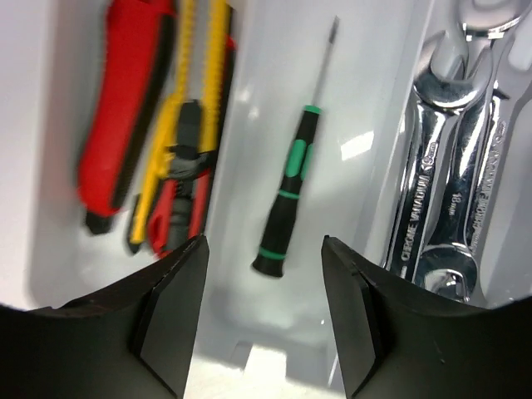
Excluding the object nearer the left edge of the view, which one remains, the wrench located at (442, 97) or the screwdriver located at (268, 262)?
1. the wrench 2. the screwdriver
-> 1. the wrench
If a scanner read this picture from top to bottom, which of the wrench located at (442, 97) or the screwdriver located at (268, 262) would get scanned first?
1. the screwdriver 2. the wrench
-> 2. the wrench
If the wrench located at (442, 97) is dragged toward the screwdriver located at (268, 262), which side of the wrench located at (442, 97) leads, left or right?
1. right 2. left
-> 2. left
